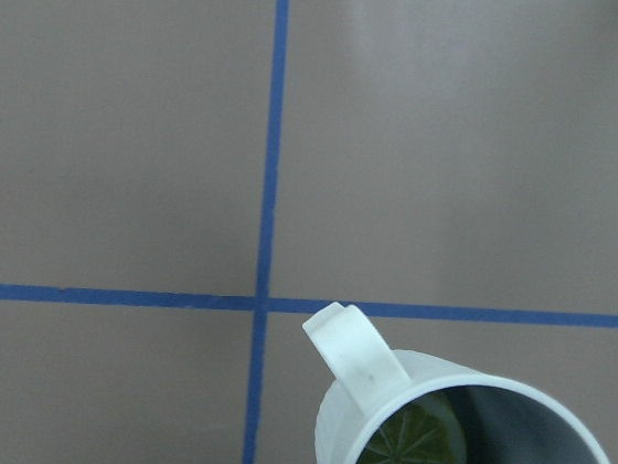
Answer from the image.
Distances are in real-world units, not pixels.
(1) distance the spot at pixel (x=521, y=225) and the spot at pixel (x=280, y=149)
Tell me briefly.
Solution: About 20.0 cm, straight-line.
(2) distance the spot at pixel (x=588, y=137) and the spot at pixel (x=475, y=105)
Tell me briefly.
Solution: About 10.5 cm, straight-line.
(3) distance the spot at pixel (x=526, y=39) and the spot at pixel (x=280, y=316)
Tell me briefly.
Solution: About 31.7 cm, straight-line.
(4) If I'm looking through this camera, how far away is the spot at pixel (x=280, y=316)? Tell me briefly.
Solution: Estimated at 36.3 cm.
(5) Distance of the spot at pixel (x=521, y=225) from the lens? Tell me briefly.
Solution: About 41.1 cm.
